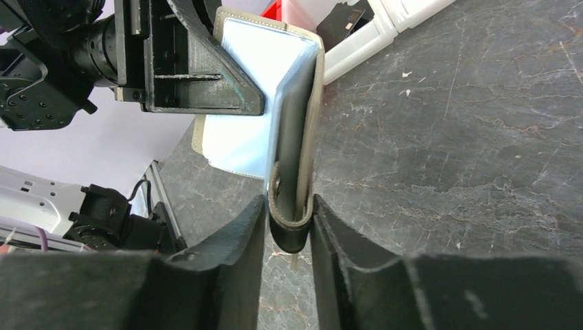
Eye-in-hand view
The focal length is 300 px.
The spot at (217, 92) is 17 cm above the table.
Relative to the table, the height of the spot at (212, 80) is 17 cm.
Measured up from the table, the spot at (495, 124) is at 0 cm.
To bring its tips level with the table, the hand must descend 14 cm.
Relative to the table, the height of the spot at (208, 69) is 18 cm.
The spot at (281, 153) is 16 cm above the table.
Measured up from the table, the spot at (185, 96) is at 18 cm.
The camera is 23 cm above the table.
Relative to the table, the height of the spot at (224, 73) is 17 cm.
